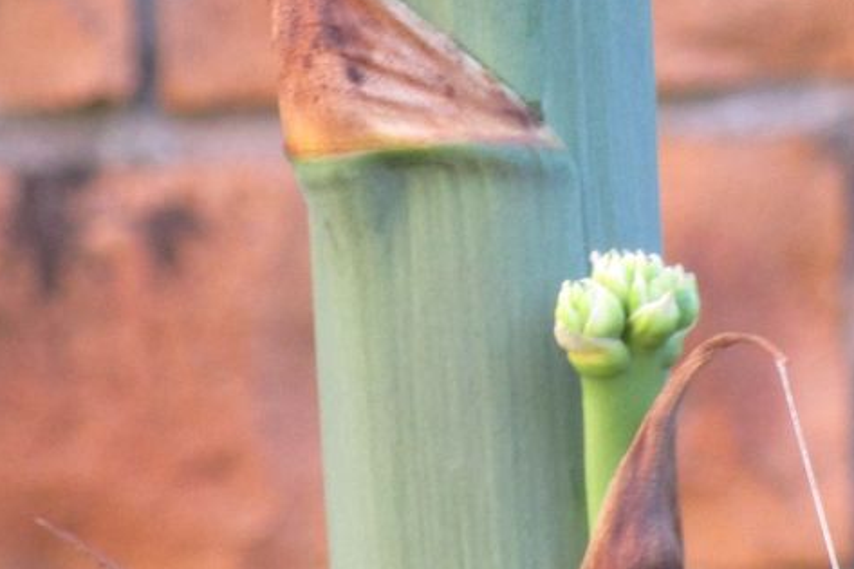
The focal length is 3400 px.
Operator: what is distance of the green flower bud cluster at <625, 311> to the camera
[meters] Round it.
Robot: 0.95 m
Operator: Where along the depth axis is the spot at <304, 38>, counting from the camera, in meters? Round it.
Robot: 0.99 m
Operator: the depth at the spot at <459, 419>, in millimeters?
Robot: 988 mm
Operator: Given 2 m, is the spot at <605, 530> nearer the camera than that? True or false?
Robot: True
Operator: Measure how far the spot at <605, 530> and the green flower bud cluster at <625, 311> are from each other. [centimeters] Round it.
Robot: 6 cm
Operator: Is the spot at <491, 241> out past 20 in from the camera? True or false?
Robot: True
